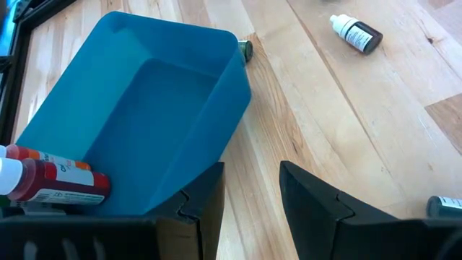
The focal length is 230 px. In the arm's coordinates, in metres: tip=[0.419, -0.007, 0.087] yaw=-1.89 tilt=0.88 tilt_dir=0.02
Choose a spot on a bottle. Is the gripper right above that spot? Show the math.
Bottle: pixel (355, 32)
Where the gripper would land: (288, 203)
Gap right in the picture ≈ 0.074 m
Gap up in the picture ≈ 0.129 m
Picture right, in the arm's axes = (cos(yaw), sin(yaw)) = (cos(-1.89), sin(-1.89)) = (-0.314, -0.949)
Picture up, in the arm's axes = (-sin(yaw), cos(yaw)) = (0.949, -0.314)
Move = gap right × picture right + gap up × picture up = 0.074 × (-0.314, -0.949) + 0.129 × (0.949, -0.314) = (0.099, -0.111) m
New position = tip + move = (0.419, -0.007) + (0.099, -0.111) = (0.518, -0.118) m
Distance to move = √(0.099² + (-0.111)²) = 0.149 m
Lined up (within 0.02 m)? 0.149 ≥ 0.02, so no
